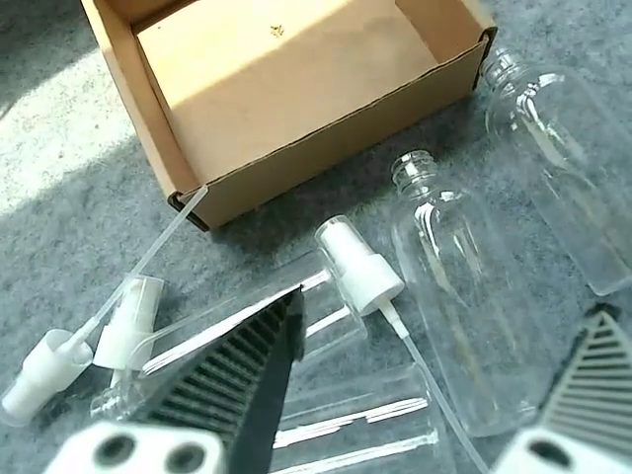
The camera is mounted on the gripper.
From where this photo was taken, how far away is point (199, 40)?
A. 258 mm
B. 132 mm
A
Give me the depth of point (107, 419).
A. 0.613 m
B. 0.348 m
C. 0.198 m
C
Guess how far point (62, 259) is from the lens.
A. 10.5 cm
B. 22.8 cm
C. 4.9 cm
B
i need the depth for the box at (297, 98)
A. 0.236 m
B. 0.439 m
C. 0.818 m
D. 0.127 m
A
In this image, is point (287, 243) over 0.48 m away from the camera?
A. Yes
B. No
B
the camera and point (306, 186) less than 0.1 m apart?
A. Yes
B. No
B
